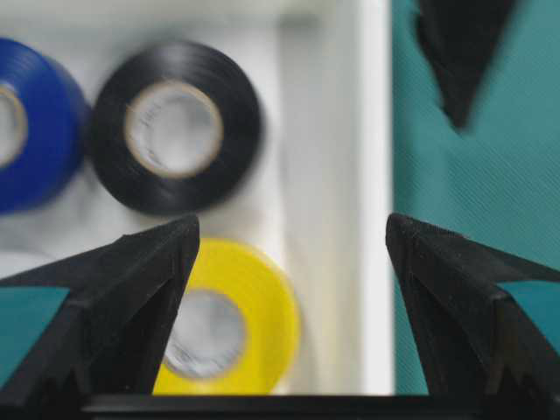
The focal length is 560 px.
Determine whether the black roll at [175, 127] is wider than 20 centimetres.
no
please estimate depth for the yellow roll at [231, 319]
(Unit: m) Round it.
0.23 metres
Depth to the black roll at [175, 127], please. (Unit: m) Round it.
0.23 metres
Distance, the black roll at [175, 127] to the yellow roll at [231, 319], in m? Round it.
0.08 metres
